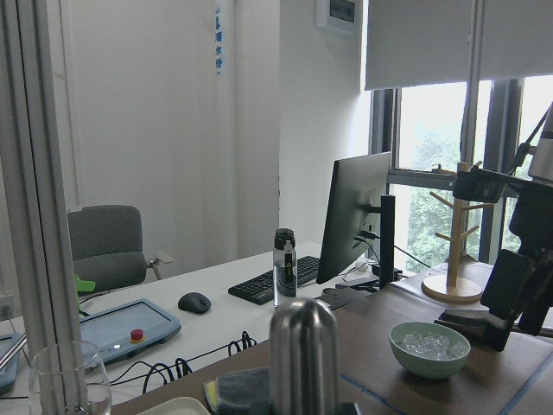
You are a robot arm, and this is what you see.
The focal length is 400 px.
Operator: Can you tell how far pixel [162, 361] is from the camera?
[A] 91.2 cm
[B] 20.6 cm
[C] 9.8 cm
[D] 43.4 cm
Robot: A
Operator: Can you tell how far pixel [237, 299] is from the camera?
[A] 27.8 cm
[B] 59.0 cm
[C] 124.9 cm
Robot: C
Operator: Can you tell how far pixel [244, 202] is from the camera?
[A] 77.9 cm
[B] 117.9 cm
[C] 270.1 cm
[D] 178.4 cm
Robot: C
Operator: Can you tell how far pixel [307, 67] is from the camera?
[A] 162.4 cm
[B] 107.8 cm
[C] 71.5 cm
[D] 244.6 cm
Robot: D
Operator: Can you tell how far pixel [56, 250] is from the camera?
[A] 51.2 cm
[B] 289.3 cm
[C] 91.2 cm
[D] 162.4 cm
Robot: A
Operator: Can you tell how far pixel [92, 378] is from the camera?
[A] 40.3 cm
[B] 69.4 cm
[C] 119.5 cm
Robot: A
